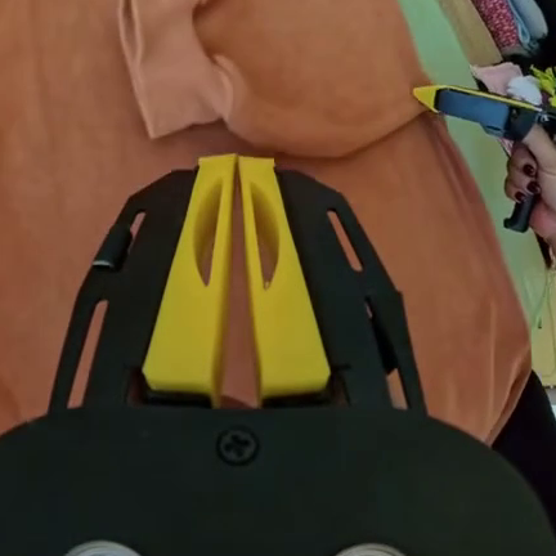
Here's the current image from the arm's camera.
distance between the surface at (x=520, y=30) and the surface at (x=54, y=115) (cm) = 149
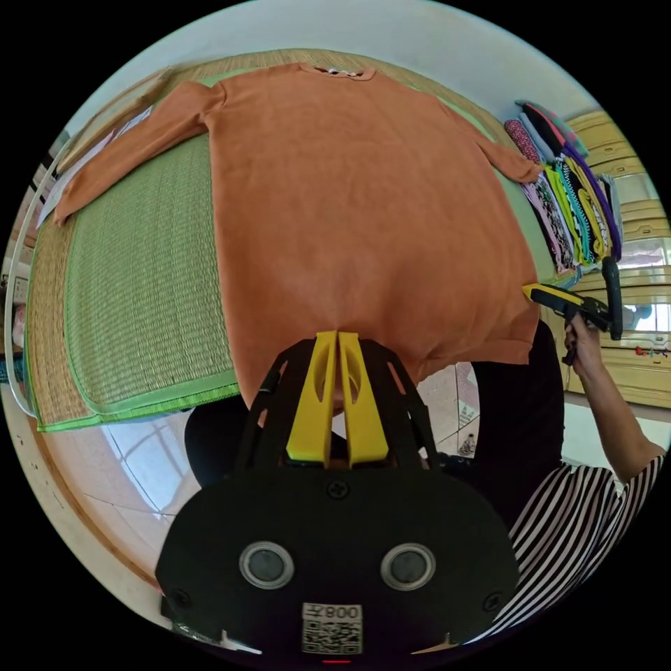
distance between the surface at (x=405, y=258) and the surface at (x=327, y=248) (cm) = 11
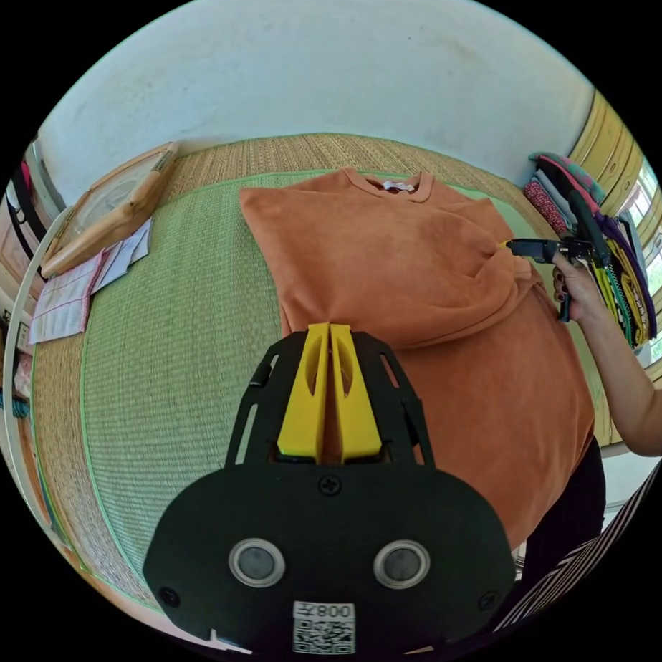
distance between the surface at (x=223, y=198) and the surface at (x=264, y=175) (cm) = 11
